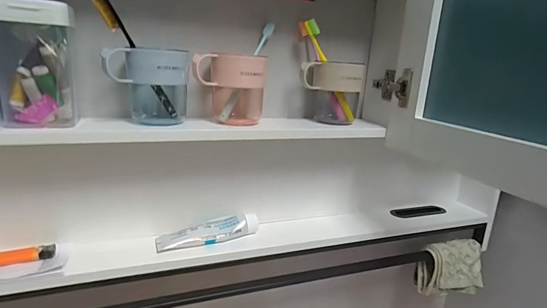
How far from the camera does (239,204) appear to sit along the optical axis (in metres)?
0.667

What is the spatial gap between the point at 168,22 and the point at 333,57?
12.54 inches

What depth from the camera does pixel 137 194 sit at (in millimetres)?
631

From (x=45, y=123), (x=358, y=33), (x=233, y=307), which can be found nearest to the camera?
(x=45, y=123)

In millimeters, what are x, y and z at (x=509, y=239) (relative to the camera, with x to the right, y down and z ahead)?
(466, 168, 692)

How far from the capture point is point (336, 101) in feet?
1.950

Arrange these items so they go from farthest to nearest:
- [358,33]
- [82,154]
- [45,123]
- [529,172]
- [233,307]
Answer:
1. [233,307]
2. [358,33]
3. [82,154]
4. [45,123]
5. [529,172]

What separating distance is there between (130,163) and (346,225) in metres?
0.426

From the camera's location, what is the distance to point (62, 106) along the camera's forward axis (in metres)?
0.448

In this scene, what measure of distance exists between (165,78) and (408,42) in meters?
0.369

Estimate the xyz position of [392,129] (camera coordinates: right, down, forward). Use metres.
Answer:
(0.197, -0.041, 0.580)

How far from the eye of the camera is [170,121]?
524 mm

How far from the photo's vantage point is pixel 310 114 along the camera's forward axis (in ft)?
2.035

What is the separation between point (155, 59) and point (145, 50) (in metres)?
0.016

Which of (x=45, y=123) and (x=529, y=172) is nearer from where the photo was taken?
(x=529, y=172)

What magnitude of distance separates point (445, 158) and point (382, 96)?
0.614ft

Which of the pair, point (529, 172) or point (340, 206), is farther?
point (340, 206)

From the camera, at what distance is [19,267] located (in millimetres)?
471

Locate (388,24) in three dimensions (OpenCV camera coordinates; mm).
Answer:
(195, -219, 595)

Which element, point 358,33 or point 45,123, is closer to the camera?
point 45,123

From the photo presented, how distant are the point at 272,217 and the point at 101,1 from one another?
1.495 feet

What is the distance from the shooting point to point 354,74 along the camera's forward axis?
0.571 m

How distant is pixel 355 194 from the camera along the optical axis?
2.310 ft
